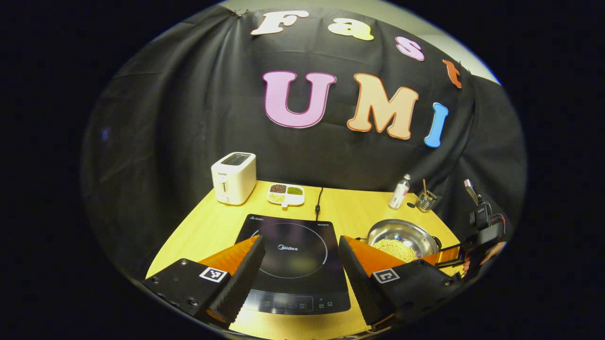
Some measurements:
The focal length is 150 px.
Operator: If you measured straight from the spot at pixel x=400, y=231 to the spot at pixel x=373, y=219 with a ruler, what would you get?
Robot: 5.7 inches.
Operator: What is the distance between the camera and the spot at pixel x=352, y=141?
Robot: 26.7 inches.
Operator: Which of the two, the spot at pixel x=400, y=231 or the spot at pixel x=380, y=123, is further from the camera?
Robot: The spot at pixel x=380, y=123.
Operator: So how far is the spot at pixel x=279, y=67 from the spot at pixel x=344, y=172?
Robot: 26.8 inches.
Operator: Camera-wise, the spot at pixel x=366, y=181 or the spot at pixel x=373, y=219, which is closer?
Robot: The spot at pixel x=373, y=219.
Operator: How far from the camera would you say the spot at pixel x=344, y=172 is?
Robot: 29.7 inches.
